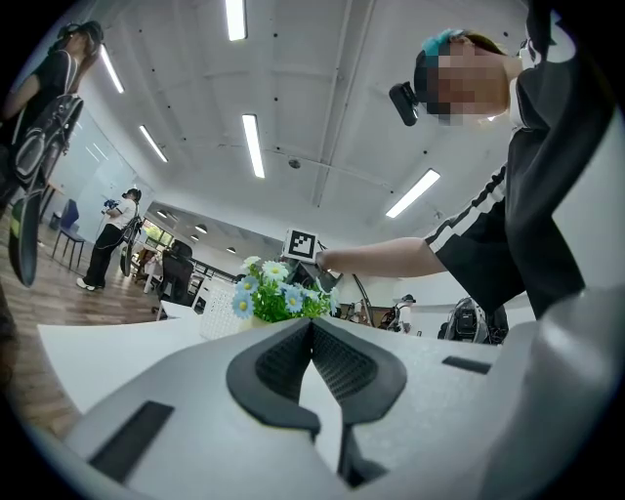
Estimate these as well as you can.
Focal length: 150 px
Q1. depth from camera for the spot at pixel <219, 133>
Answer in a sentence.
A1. I'd estimate 2.57 meters.

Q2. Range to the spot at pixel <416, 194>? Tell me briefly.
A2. Estimated at 1.92 meters.

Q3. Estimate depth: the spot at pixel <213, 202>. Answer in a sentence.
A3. It's about 3.66 meters away.

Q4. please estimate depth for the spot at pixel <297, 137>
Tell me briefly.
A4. Approximately 2.42 meters.

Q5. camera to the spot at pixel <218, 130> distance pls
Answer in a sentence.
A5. Its depth is about 2.49 meters.

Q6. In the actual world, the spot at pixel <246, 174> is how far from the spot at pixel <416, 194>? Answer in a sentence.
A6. My estimate is 4.01 meters.

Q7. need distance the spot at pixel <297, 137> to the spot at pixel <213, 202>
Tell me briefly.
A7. Just about 2.92 meters.

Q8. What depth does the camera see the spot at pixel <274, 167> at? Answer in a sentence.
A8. The depth is 3.22 meters.

